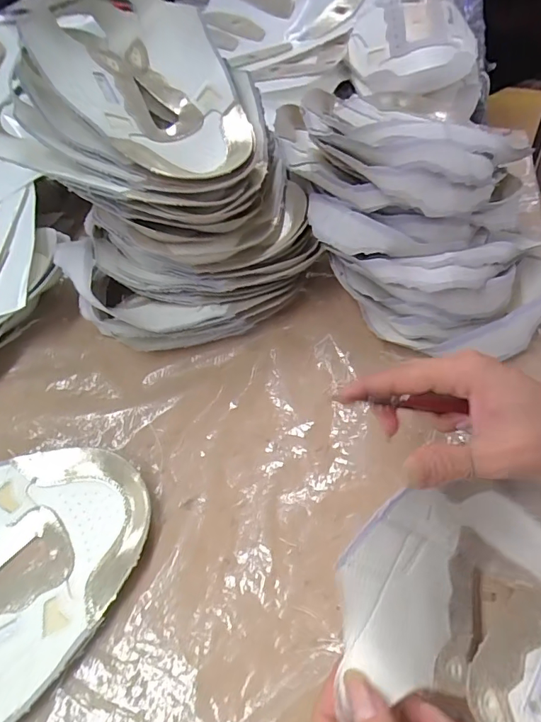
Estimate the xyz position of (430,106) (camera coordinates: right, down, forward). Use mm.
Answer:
(188, -298, 547)

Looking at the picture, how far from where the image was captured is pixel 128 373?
42.1 cm

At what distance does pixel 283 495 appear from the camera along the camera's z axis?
0.35 metres

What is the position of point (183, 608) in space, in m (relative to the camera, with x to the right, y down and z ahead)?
(-0.056, 0.159, 0.304)

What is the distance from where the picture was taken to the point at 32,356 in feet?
1.43

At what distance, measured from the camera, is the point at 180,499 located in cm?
34.9

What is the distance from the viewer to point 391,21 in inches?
24.79

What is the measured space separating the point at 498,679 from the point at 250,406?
233 millimetres

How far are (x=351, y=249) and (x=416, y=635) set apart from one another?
0.905 ft

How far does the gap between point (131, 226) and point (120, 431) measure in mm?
172

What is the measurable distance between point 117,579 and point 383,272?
0.30m

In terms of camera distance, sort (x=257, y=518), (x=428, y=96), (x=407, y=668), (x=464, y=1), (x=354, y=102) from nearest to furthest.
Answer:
(x=407, y=668) < (x=257, y=518) < (x=354, y=102) < (x=428, y=96) < (x=464, y=1)

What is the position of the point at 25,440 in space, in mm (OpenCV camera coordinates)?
(-201, 65, 382)

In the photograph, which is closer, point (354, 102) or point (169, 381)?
point (169, 381)

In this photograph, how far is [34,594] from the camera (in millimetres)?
308

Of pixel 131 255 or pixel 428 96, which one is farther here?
pixel 428 96

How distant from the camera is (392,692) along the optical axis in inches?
8.06

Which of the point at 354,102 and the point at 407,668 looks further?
the point at 354,102

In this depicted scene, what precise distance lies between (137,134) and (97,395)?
0.732ft

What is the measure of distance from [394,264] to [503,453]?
187 mm

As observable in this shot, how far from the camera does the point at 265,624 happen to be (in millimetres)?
298

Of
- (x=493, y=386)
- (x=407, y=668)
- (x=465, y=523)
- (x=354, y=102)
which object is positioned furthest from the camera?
(x=354, y=102)

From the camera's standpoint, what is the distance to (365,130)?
0.38m
